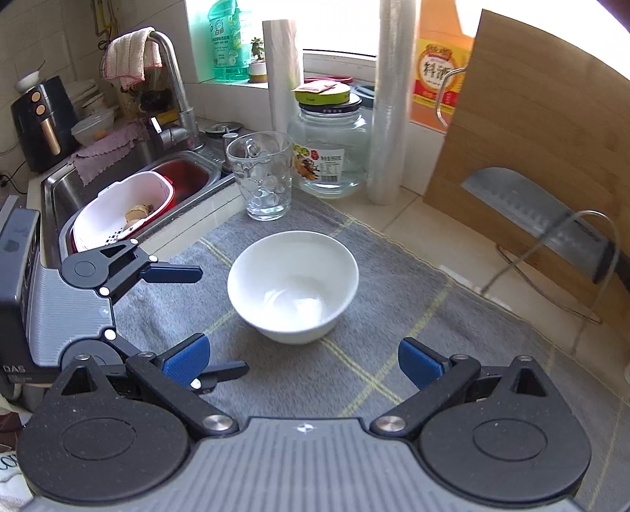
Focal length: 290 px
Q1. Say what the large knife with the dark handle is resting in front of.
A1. a wooden cutting board

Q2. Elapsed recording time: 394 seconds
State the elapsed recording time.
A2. 394 seconds

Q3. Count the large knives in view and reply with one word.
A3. one

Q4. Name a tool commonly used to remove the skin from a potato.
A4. a vegetable peeler

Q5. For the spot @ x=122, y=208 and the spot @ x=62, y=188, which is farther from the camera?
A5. The spot @ x=62, y=188

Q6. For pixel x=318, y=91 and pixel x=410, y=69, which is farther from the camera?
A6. Pixel x=318, y=91

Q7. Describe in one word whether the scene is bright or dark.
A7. bright

